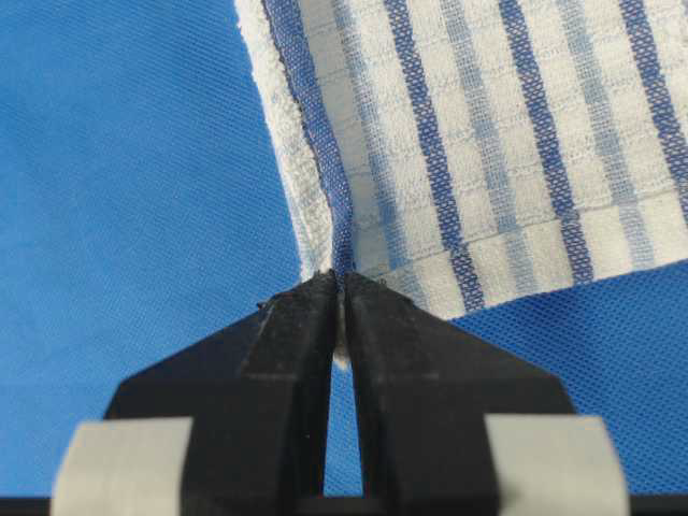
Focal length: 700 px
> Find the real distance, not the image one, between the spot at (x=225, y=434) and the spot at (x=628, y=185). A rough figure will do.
Approximately 12 cm.
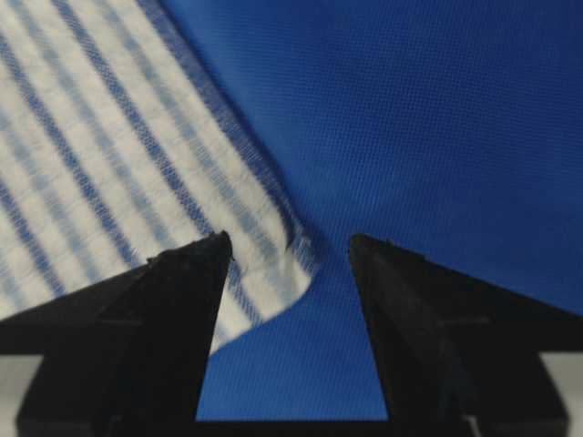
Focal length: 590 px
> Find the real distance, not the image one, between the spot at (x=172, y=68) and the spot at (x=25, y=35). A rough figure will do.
Approximately 6 cm.
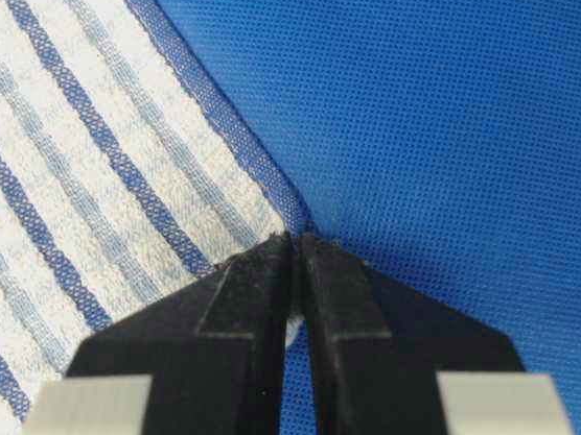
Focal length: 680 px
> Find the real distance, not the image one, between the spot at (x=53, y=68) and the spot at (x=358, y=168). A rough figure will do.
Approximately 9 cm.
